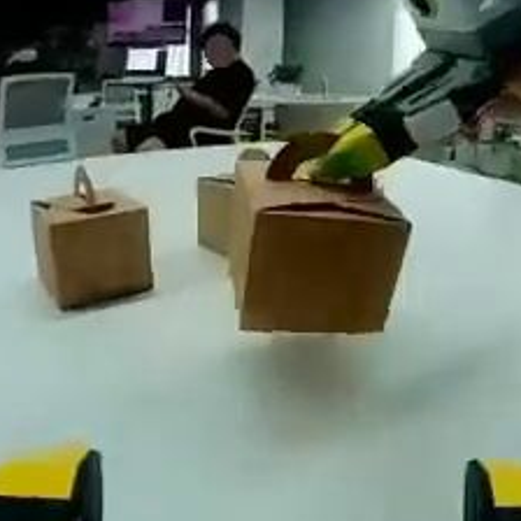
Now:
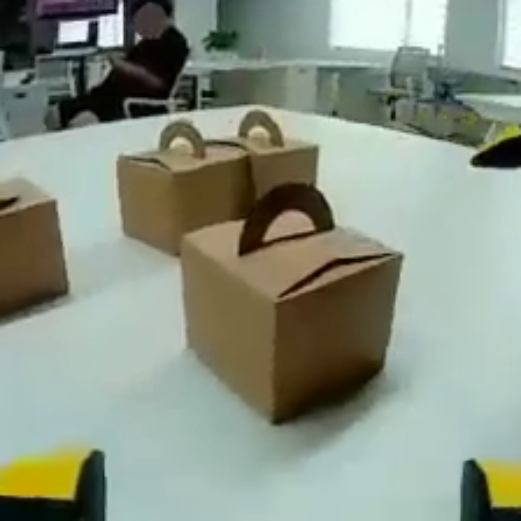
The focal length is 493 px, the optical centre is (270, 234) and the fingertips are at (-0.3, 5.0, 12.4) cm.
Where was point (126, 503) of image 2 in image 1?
[179, 485]
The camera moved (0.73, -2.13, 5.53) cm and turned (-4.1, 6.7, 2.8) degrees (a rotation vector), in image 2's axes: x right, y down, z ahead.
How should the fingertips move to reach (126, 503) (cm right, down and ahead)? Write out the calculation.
Match in image 1: (179, 485)
Lens distortion: too large to triangulate
Depth by eye ≈ 20.3 cm
Right of the camera ≈ -6.9 cm
Down from the camera ≈ 12.9 cm
Offset = (right, down, depth) - fingertips = (-6.9, 12.9, 20.3) - (-0.3, 5.0, 12.4) = (-6.6, 7.9, 7.9) cm
Would closing now pinch that exact spot? no
